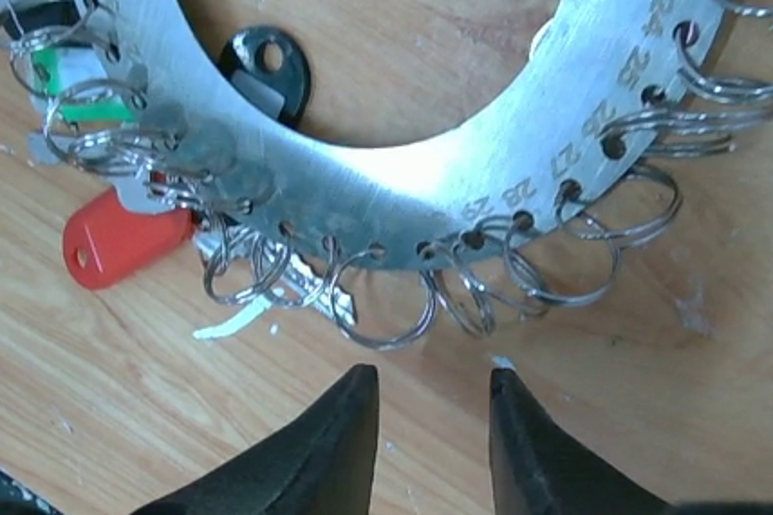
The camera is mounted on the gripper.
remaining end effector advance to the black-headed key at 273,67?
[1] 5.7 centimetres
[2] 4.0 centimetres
[1]

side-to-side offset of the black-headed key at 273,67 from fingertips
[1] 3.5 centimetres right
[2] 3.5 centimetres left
[2]

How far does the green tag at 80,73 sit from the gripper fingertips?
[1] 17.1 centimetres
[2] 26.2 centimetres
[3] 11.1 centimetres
[3]

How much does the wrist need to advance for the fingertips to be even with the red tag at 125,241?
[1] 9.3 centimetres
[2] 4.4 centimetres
[2]

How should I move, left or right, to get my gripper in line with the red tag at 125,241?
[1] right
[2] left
[2]

